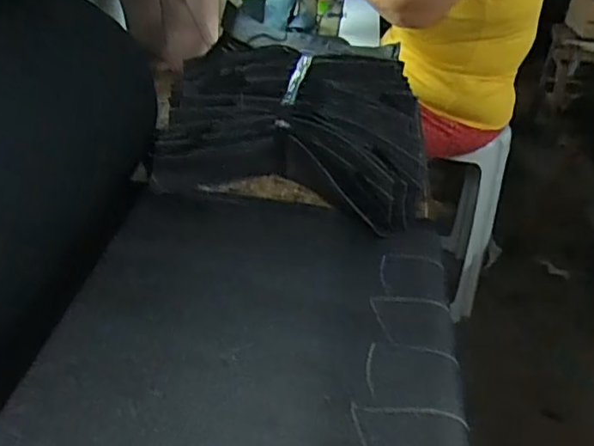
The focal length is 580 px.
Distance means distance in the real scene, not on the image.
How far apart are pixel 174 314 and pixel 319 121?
1.042ft

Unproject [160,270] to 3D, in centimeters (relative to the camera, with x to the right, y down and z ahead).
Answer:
(-15.2, 5.2, 63.9)

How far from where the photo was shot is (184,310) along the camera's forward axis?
0.60 metres

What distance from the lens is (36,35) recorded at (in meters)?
0.67

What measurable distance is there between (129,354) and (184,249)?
157mm

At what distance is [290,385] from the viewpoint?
21.01 inches

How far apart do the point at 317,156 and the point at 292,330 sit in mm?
249

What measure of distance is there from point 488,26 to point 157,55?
67.9 centimetres

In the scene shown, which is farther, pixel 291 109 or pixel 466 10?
pixel 466 10

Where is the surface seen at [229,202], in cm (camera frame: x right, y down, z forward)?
(-9.0, -2.7, 76.6)

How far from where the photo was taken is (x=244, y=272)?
0.65 meters

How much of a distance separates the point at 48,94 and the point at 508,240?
5.223 ft

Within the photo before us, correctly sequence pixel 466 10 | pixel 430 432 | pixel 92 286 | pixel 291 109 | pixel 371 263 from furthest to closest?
1. pixel 466 10
2. pixel 291 109
3. pixel 371 263
4. pixel 92 286
5. pixel 430 432

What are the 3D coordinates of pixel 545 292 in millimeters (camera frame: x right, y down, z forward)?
(779, 218, 1793)

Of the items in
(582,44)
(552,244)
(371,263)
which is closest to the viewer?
(371,263)

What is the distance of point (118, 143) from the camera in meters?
0.75

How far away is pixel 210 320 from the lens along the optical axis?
59.1cm

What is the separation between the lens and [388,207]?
0.70 metres

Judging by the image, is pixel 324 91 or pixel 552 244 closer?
pixel 324 91

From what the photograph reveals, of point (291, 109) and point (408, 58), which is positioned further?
point (408, 58)

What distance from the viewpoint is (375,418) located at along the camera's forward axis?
506 mm

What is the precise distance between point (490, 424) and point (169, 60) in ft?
3.73

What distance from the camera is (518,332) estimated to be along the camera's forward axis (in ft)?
5.43
